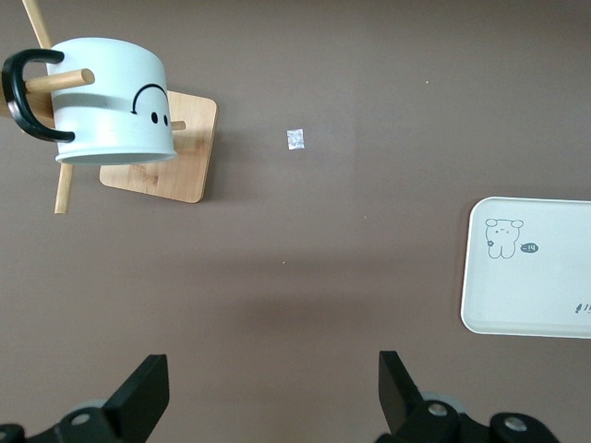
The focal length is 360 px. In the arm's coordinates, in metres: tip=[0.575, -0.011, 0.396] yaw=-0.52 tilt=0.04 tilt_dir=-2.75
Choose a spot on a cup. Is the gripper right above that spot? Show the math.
Cup: pixel (112, 120)
Where the gripper would land: (298, 234)
Offset right in the image ≈ -0.133 m
Offset up in the image ≈ 0.131 m
Image right, in the arm's axes = (cos(yaw), sin(yaw)) = (cos(-0.52), sin(-0.52)) = (0.868, -0.497)
Image up, in the arm's axes = (-sin(yaw), cos(yaw)) = (0.497, 0.868)
Move = offset right * image right + offset up * image up = -0.133 * (0.868, -0.497) + 0.131 * (0.497, 0.868) = (-0.050, 0.180) m
New position = tip + move = (0.575, -0.011) + (-0.050, 0.180) = (0.525, 0.169) m
Distance to move = sqrt((-0.050)^2 + 0.180^2) = 0.187 m
Lined up (within 0.02 m)? 0.187 >= 0.02, so no
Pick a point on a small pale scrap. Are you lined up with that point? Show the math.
Small pale scrap: pixel (296, 134)
Where the gripper would land: (298, 234)
Offset right in the image ≈ 0.001 m
Offset up in the image ≈ 0.156 m
Image right, in the arm's axes = (cos(yaw), sin(yaw)) = (cos(-0.52), sin(-0.52)) = (0.868, -0.497)
Image up, in the arm's axes = (-sin(yaw), cos(yaw)) = (0.497, 0.868)
Move = offset right * image right + offset up * image up = 0.001 * (0.868, -0.497) + 0.156 * (0.497, 0.868) = (0.078, 0.135) m
New position = tip + move = (0.575, -0.011) + (0.078, 0.135) = (0.653, 0.124) m
Distance to move = sqrt(0.078^2 + 0.135^2) = 0.156 m
Lined up (within 0.02 m)? 0.156 >= 0.02, so no
